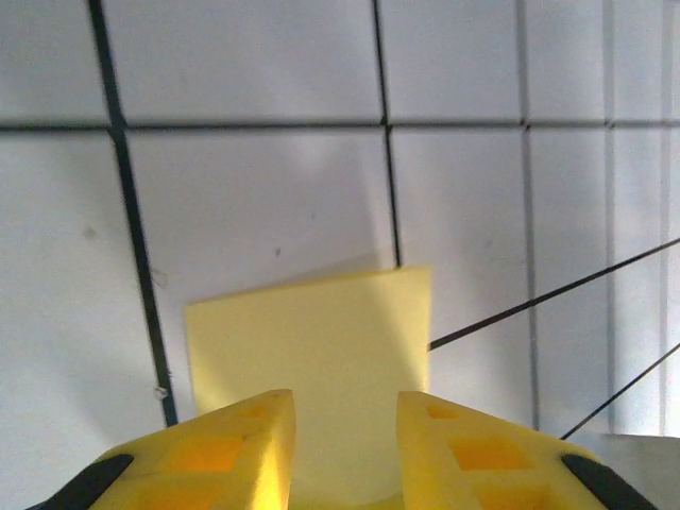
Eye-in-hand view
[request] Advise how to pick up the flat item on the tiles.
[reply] Slide a fingertip under one edge to lift it, then pinch it gently so it doesn't crease.
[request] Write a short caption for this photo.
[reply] A gripper with yellow fingers hovers over a yellow sheet on a white tiled surface.
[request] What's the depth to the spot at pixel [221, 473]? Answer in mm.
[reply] 60
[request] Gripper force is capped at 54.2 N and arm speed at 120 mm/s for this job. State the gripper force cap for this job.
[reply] The gripper force is capped at 54.2 N.
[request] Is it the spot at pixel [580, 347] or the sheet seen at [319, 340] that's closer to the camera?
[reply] sheet seen at [319, 340]
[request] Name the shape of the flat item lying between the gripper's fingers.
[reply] Roughly square
